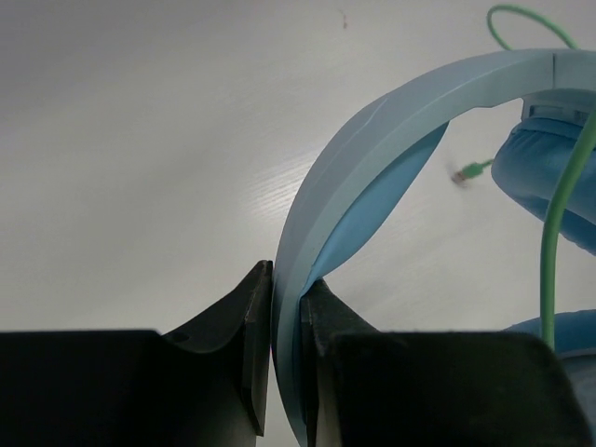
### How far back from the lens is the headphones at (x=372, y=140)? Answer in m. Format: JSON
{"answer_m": 0.095}

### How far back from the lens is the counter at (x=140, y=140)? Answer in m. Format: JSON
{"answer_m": 0.389}

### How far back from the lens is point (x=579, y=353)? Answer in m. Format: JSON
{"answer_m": 0.157}

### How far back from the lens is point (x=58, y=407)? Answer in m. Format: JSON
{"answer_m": 0.030}

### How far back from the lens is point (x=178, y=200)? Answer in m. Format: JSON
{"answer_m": 0.381}

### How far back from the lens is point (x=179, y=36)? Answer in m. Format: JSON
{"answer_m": 0.413}

